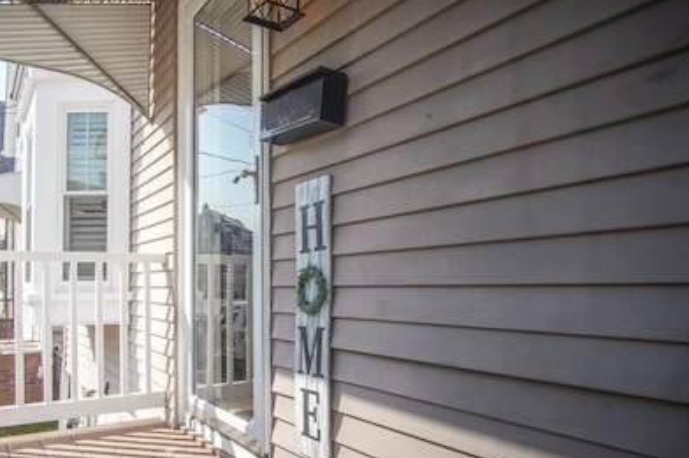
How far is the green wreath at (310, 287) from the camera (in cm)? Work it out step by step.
Edges: (312, 264), (312, 316)
Actual size ≈ 19.8 cm
Apparent size = 316 - 264 = 52 px
Focal length ≈ 630 px
Depth = focal length * actual size / apparent size = 630 * 19.8 / 52 = 239.9 cm
